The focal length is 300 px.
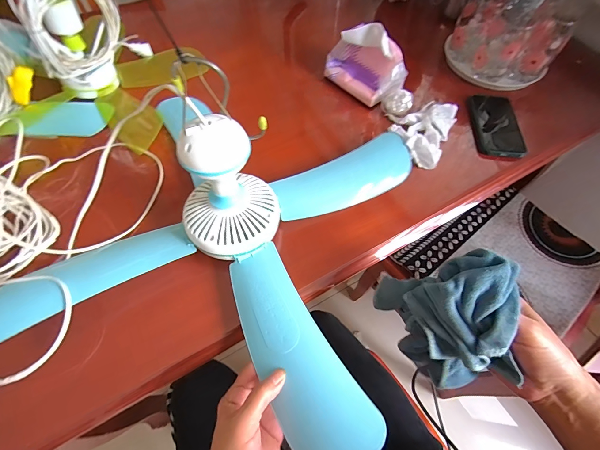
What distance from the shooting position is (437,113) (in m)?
0.484

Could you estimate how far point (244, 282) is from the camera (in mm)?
338

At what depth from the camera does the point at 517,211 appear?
0.744m

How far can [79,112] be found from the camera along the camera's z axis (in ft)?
1.566

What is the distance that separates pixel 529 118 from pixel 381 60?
502 mm

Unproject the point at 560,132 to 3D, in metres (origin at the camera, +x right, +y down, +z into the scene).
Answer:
(0.643, -0.229, 0.738)

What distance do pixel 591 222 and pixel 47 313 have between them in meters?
1.387

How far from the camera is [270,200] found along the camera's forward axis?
367 mm

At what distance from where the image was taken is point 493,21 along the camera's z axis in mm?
493

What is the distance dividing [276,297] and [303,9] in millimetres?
762

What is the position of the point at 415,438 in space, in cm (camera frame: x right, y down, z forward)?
(16.3, 30.2, 42.2)

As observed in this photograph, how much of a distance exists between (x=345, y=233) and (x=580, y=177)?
0.888 m

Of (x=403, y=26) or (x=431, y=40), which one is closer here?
(x=431, y=40)

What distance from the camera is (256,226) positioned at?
1.127ft

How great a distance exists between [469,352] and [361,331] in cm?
78.9

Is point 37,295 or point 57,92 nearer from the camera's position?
point 37,295

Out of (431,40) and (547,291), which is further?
(431,40)

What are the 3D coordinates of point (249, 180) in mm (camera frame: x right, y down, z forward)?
(-64, -57, 382)

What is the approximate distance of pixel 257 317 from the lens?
31.6 cm

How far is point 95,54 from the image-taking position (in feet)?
1.533

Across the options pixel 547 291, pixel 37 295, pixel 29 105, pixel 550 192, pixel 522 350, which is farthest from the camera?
pixel 550 192

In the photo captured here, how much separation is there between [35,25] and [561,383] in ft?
2.278

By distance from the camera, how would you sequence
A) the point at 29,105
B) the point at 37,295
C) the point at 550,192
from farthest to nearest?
the point at 550,192, the point at 29,105, the point at 37,295
